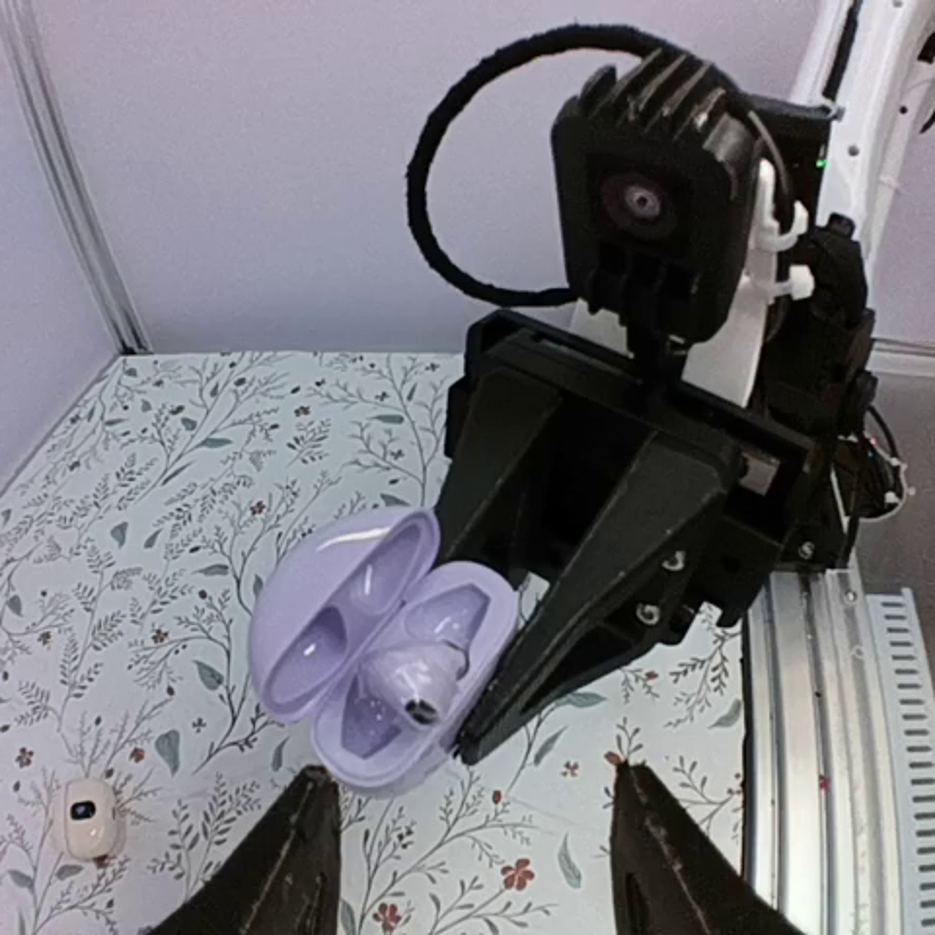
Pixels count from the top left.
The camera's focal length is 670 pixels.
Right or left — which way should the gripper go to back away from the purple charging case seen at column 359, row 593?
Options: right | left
right
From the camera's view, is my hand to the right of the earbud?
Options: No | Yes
Yes
